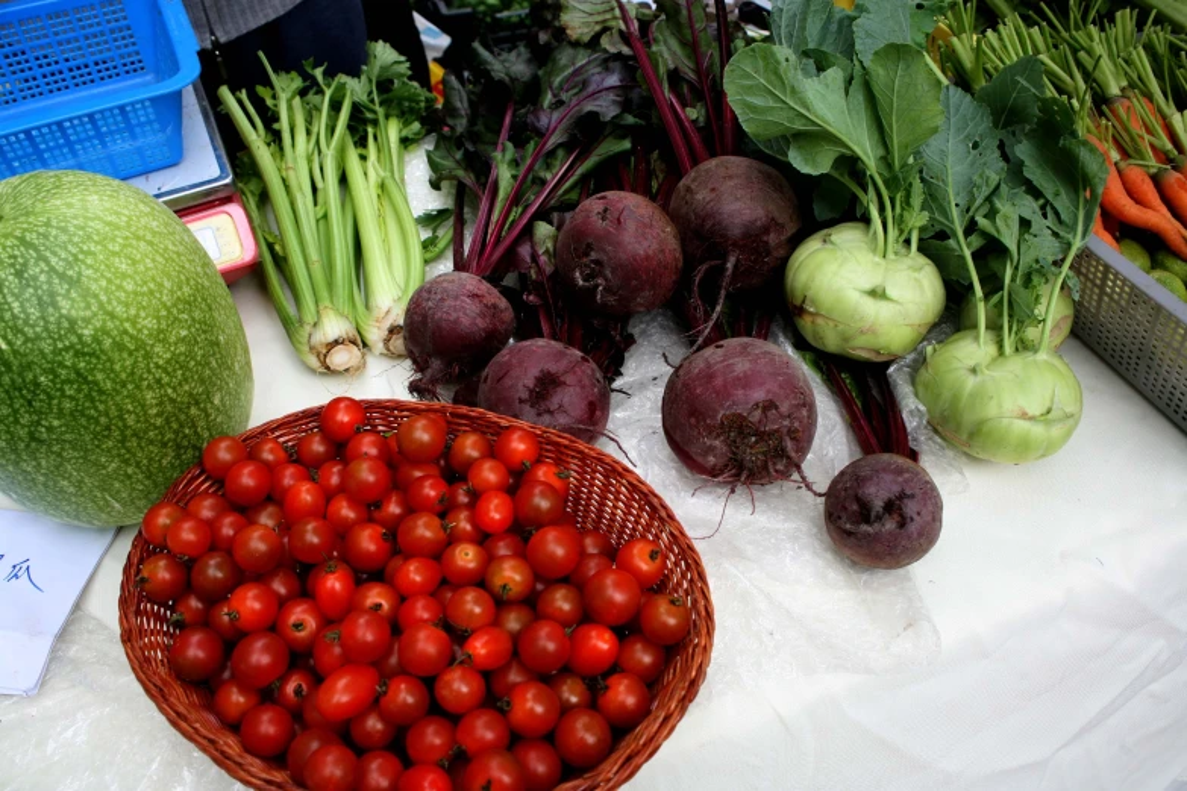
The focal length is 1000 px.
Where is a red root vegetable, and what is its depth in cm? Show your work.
Location: (736, 223)
Opposite edges: (702, 340), (732, 156)
Apparent span = √((732 − 702)² + (340 − 156)²) = 186 px
Physical span ≈ 13.5 cm
Distance from the camera = focal length × physical span ÷ apparent span = 1000 × 13.5 ÷ 186 = 72.6 cm
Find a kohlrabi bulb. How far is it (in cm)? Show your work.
Location: (999, 399)
Opposite edges: (916, 375), (1078, 423)
Apparent span = √((1078 − 916)² + (423 − 375)²) = 169 px
Physical span ≈ 11.4 cm
Distance from the camera = focal length × physical span ÷ apparent span = 1000 × 11.4 ÷ 169 = 67.5 cm
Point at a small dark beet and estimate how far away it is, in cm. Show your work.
Location: (740, 412)
Opposite edges: (664, 391), (814, 432)
Apparent span = √((814 − 664)² + (432 − 391)²) = 156 px
Physical span ≈ 10.0 cm
Distance from the camera = focal length × physical span ÷ apparent span = 1000 × 10.0 ÷ 156 = 64.1 cm
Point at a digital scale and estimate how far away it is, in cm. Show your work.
Location: (205, 191)
Opposite edges: (182, 93), (234, 281)
Apparent span = √((234 − 182)² + (281 − 93)²) = 195 px
Physical span ≈ 15.9 cm
Distance from the camera = focal length × physical span ÷ apparent span = 1000 × 15.9 ÷ 195 = 81.5 cm
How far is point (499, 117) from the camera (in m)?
0.904
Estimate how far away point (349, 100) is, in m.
0.899
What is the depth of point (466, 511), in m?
0.584
